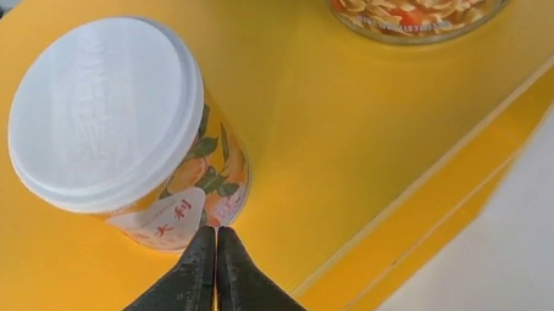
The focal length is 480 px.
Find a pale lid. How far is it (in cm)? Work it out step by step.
Pixel: (106, 114)
Opposite edges: (30, 190), (179, 41)
Apparent size = sqrt((179 - 30)^2 + (190 - 41)^2) = 211 px
Physical size ≈ 6.5 cm
Distance = focal length * physical size / apparent size = 480 * 6.5 / 211 = 14.8 cm
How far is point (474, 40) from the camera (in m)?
0.193
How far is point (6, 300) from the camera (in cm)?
21.7
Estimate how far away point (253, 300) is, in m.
0.088
